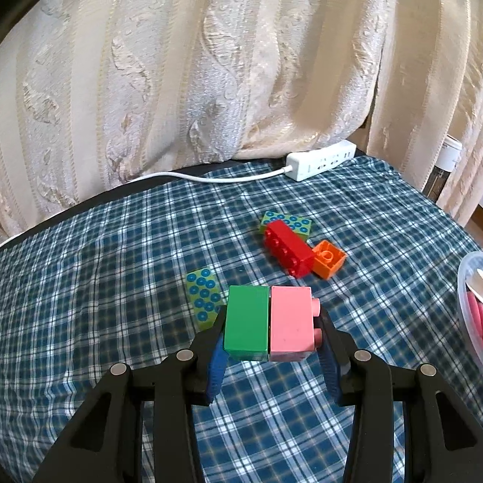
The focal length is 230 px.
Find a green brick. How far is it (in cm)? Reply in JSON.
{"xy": [248, 312], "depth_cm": 10.0}
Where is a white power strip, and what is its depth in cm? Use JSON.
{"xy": [305, 165], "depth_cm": 36.7}
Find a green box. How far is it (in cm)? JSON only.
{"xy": [202, 285], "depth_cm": 21.4}
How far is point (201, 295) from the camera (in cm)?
20.7
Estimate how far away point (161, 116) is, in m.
0.28
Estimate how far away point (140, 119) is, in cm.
28.0
